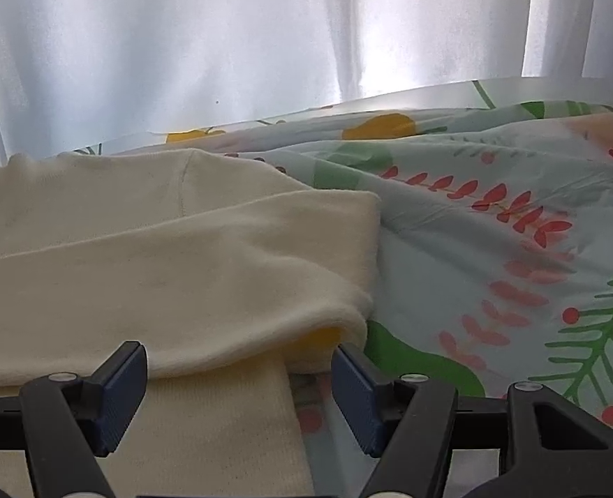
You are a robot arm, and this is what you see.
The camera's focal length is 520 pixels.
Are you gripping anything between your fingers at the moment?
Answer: No, my gripper fingers look open, with nothing clamped between them.
whether the point at (355, 137) is farther from the viewer than the point at (113, 299)
Answer yes or no.
Answer: yes
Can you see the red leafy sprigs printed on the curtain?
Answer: The red leafy sprigs are printed on the bedding, while the curtain behind it looks plain and pale.
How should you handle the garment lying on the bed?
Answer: I should pinch the soft fabric gently by an edge and move it slowly so it doesn't snag or bunch up.
Could you work out the distance between the point at (422, 10) and the point at (433, 221) in inches? Digits only.
Answer: 9.2
Find the distance between the point at (311, 79) and the sweater at (63, 262). I need it in inches. Digits only.
Answer: 11.3
Checking: how far is the point at (26, 204) from the point at (482, 296) in inches? Digits only.
Answer: 12.5
